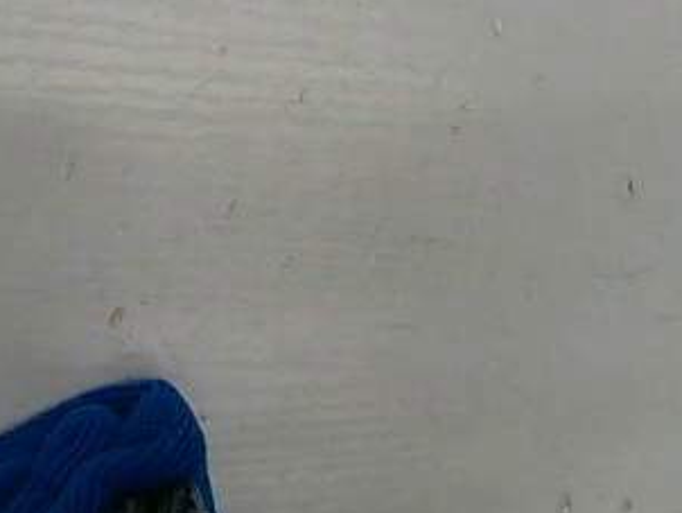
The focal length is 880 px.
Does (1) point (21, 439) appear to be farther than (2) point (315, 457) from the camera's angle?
No

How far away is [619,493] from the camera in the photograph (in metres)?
0.19

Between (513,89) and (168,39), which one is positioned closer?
(168,39)

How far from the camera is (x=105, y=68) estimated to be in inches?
5.60

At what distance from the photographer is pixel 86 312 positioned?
14.5 centimetres

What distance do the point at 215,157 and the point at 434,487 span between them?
0.251ft

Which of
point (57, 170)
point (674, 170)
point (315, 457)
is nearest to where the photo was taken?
point (57, 170)

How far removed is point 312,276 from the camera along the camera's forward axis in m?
0.16

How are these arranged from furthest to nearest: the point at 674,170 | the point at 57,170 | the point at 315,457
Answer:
the point at 674,170 > the point at 315,457 > the point at 57,170

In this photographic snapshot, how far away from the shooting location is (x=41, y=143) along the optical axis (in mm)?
140

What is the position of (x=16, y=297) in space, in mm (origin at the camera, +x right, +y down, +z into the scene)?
(-54, 6, 140)

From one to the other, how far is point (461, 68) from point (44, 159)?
7.5 cm

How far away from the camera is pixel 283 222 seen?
6.14 inches

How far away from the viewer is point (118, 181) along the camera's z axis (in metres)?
0.14

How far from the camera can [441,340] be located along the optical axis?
6.67 inches

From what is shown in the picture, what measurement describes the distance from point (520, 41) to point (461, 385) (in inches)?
2.50

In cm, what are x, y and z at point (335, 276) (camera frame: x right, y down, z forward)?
(-0.1, 0.4, 16.1)

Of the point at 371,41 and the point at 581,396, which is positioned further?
the point at 581,396

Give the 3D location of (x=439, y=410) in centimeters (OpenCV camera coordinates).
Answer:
(1.8, 3.0, 17.1)

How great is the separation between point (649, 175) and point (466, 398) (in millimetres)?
56

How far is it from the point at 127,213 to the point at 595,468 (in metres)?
0.11

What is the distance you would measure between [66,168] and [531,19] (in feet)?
0.29

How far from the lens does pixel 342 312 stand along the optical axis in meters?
0.16
